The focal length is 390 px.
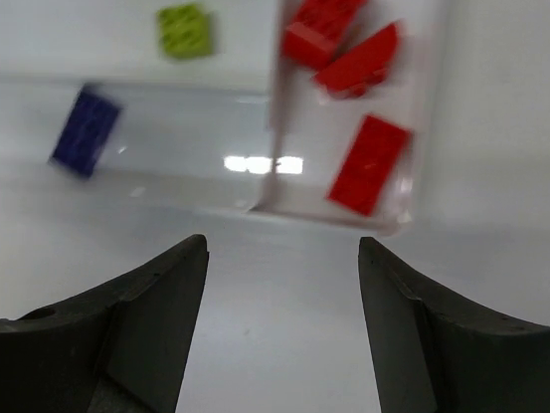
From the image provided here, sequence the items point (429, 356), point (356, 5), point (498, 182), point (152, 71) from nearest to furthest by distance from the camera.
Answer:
point (429, 356)
point (356, 5)
point (498, 182)
point (152, 71)

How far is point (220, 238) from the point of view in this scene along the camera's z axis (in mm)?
297

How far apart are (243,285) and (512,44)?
25.1cm

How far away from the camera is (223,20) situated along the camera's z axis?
0.280 m

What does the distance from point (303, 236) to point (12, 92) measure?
10.25 inches

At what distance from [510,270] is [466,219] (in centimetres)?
4.5

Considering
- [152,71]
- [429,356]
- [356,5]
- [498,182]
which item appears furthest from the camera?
[152,71]

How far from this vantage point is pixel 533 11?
240 mm

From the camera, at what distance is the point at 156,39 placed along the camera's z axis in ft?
0.954

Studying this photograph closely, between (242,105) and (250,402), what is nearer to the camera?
(242,105)

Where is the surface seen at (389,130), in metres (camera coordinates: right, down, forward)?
(0.073, -0.048, 0.244)

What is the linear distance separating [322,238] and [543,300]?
155 mm

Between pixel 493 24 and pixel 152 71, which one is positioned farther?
pixel 152 71

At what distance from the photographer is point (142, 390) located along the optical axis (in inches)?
3.65

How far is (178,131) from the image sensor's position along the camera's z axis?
11.57 inches

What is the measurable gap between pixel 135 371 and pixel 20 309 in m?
0.313

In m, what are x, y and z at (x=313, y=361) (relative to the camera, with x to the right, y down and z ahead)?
(0.029, 0.115, 0.291)

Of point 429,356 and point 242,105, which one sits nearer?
point 429,356

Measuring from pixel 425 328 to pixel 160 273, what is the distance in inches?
2.64

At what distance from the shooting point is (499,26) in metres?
0.244

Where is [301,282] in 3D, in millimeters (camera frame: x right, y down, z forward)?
(20, 55, 288)

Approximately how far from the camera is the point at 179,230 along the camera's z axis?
0.303 m

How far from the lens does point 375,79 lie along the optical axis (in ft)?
0.805
